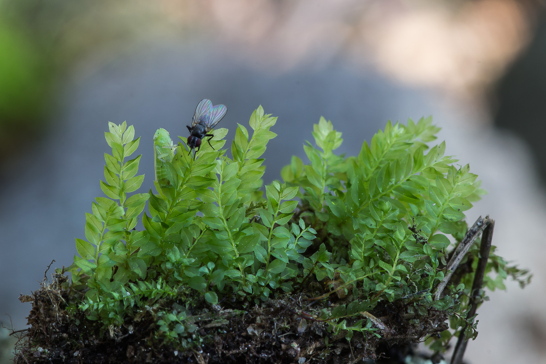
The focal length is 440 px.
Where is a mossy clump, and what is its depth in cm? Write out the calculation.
Position in the image: (268, 256)
Opposite edges: (27, 298), (470, 229)
Apparent span = sqrt((470 - 27)**2 + (298 - 229)**2) = 448 px
Real span ~ 4.0 cm
Distance from the camera = focal length * real span / apparent span = 440 * 4.0 / 448 = 3.9 cm
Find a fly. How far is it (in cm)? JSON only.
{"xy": [204, 123], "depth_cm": 4.0}
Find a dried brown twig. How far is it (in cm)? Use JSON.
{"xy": [461, 253], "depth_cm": 4.3}
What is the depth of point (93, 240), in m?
0.038
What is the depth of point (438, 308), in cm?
3.8
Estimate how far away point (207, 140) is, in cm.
4.0
